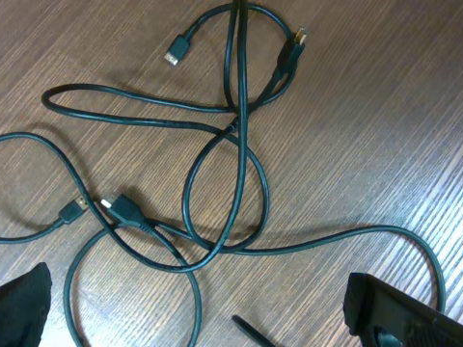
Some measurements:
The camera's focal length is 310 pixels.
[request] Measuring x from the photo's centre, increasing to the right, is the smaller plug near 122,207's horizontal error positive or negative?
[reply] Negative.
[request] Sweeping your eyes across from the right edge, would the smaller plug near 122,207 be seen before or after the midpoint?
[reply] After.
